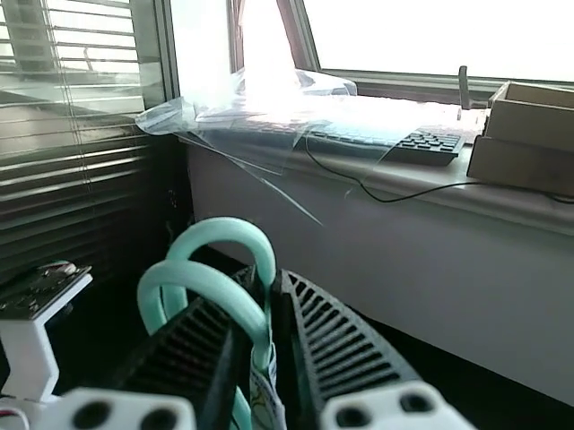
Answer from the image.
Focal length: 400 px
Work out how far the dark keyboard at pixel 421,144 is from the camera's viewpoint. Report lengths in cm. 52.1
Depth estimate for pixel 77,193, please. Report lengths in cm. 68.9
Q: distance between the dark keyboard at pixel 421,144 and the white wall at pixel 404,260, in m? 0.160
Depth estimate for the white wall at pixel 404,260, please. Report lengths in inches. 22.1
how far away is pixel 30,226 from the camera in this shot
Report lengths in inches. 25.4
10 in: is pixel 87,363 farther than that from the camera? Yes.
